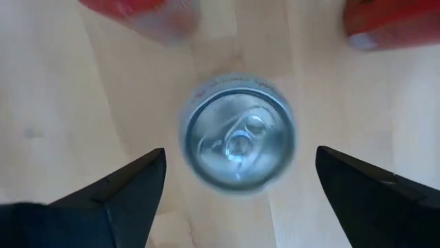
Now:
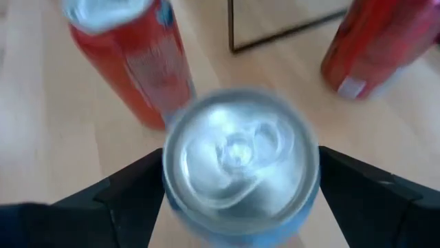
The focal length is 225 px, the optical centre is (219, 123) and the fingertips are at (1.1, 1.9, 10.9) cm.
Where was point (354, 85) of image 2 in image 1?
[366, 41]
